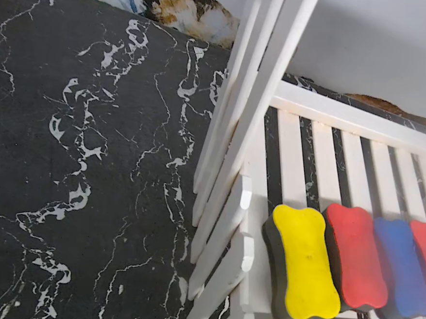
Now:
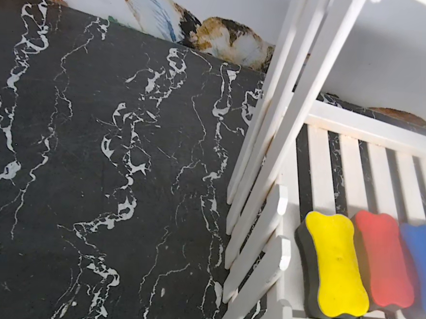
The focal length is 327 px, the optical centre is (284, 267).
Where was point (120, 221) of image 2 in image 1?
[71, 211]
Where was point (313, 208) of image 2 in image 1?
[281, 200]
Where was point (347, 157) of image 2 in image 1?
[319, 145]
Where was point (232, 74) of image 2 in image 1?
[200, 51]
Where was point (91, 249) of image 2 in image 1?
[37, 243]
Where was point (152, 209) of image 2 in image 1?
[108, 198]
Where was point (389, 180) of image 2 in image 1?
[363, 171]
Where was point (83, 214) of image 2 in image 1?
[27, 203]
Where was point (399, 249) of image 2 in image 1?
[373, 245]
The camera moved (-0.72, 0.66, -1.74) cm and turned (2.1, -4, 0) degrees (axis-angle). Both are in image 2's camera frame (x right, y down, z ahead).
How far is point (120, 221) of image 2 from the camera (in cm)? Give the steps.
Same point in image 1: (71, 211)
Lens distortion: small
Without the rotation = (71, 211) rotated by (-2.1, 4, 0) degrees = (103, 225)
Parallax in x = 103 - 120 = -17 px
Pixels from centre = 103 - 284 = -181 px
Depth = (focal length · move right - pixels from centre · move ahead) / parallax = (327 · (-0.72) - (-181) · (-1.74)) / (-17) = (-235.44 - 314.94) / (-17) = -550.38 / (-17) = 32.4 cm
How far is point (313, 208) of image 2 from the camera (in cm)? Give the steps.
Same point in image 1: (281, 200)
Lens distortion: small
Without the rotation = (281, 200) rotated by (-2.1, 4, 0) degrees = (304, 212)
Parallax in x = 304 - 313 = -9 px, too small to triangulate
Depth by eye ≈ 25.5 cm
